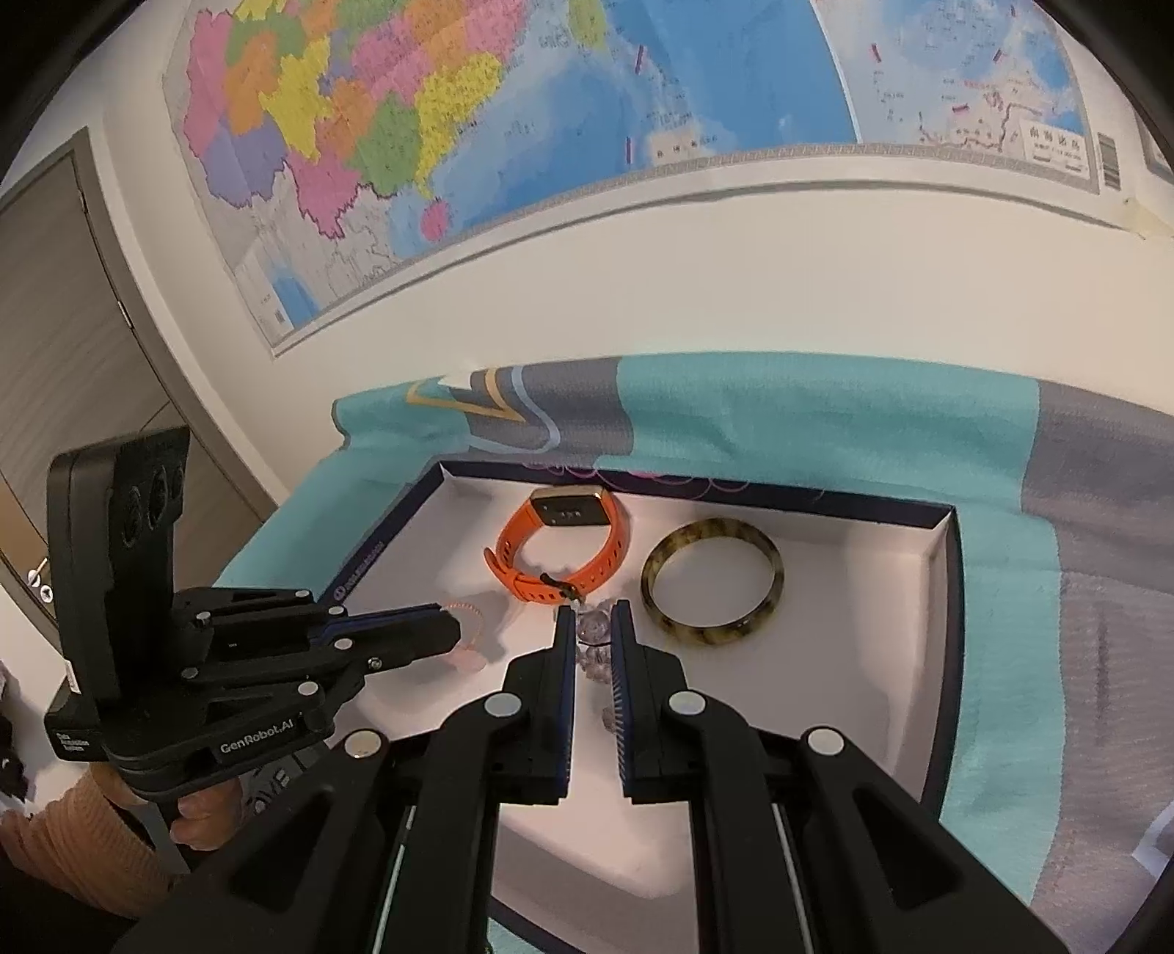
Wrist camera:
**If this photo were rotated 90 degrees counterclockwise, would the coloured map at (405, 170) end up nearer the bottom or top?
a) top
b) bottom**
b)

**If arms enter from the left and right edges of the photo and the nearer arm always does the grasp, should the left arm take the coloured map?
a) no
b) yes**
b)

